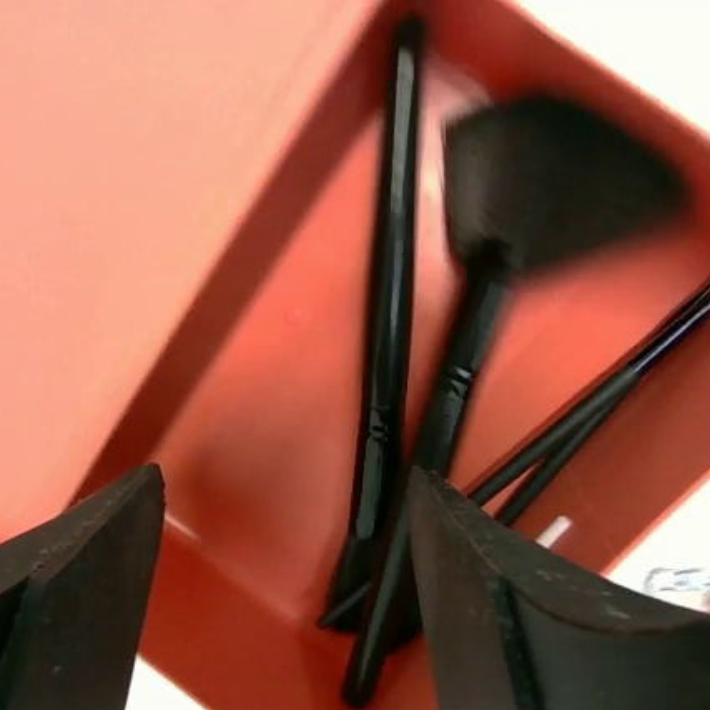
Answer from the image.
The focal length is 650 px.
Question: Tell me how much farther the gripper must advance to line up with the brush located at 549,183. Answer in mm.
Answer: 75 millimetres or so.

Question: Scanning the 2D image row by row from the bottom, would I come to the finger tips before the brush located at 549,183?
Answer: Yes.

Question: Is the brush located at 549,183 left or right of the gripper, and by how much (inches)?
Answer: About 2.8 inches right, I think.

